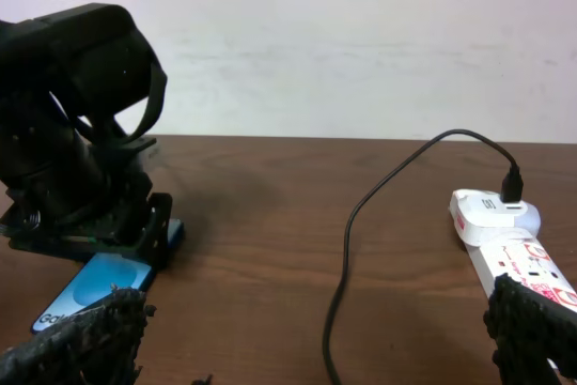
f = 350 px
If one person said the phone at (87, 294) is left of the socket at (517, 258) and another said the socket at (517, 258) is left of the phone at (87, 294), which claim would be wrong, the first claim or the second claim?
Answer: the second claim
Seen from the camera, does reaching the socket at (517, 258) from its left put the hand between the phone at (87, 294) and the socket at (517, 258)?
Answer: yes
